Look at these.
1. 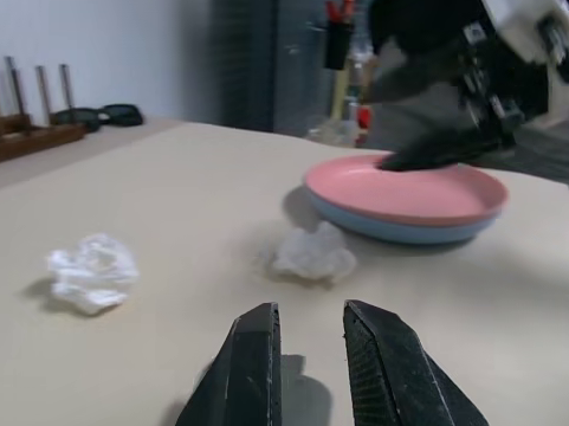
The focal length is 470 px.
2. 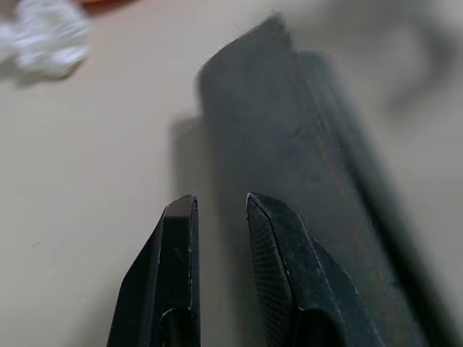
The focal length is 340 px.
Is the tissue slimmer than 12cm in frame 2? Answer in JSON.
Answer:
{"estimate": true}
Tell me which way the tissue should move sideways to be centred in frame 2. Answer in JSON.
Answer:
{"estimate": "right"}
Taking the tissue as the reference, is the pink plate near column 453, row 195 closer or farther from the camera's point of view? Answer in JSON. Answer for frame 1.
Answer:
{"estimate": "farther"}
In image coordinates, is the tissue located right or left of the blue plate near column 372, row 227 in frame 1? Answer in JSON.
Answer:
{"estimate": "left"}
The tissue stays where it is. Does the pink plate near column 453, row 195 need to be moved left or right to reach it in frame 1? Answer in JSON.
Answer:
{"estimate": "left"}
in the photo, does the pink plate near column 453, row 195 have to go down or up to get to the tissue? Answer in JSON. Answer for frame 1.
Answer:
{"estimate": "down"}
